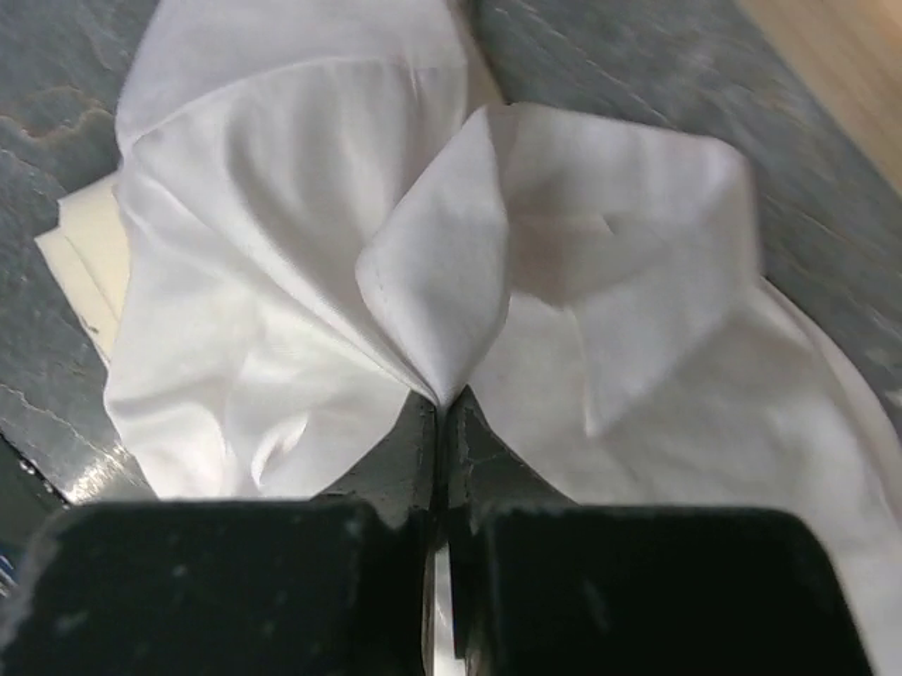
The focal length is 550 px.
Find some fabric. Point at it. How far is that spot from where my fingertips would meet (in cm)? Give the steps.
Where the fingertips would meet: at (444, 402), depth ≈ 14.9 cm
Fabric: at (358, 231), depth ≈ 16.6 cm
Ahead = object depth - fingertip depth = 16.6 - 14.9 = 1.7 cm
Right of the fingertips ≈ -2.6 cm
Down from the fingertips ≈ -4.9 cm
Straight-line distance = sqrt(ahead^2 + right^2 + down^2) = sqrt(1.7^2 + (-2.6)^2 + (-4.9)^2) = 5.8 cm
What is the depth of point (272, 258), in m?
0.158
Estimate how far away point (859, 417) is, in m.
0.218
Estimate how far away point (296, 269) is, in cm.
15.5
